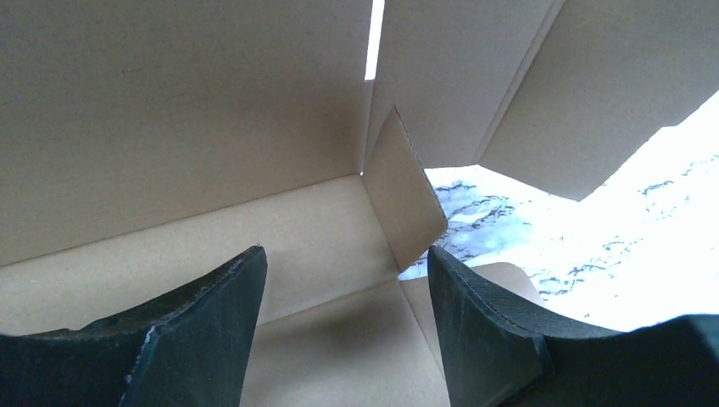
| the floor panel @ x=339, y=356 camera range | 0.150 m |
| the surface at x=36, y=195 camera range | 0.122 m |
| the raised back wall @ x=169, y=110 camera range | 0.113 m |
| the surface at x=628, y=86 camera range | 0.143 m |
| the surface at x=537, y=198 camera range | 0.211 m |
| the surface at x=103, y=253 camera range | 0.157 m |
